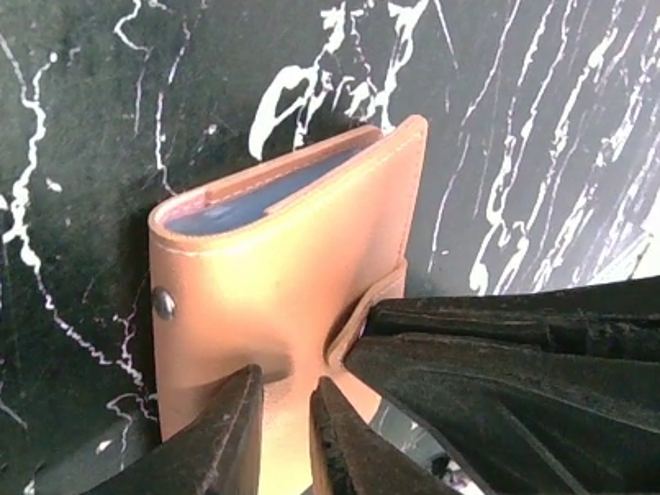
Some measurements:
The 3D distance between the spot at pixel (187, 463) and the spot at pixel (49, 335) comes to 4.0 cm.
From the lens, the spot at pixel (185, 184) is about 12.2 cm away.
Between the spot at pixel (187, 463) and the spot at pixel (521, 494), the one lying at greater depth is the spot at pixel (521, 494).
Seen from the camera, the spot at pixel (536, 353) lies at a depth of 13.9 cm.
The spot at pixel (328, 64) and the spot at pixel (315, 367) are 7.2 cm apart.
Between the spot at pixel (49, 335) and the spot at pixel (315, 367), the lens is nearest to the spot at pixel (49, 335).
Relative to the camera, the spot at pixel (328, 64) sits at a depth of 14.1 cm.
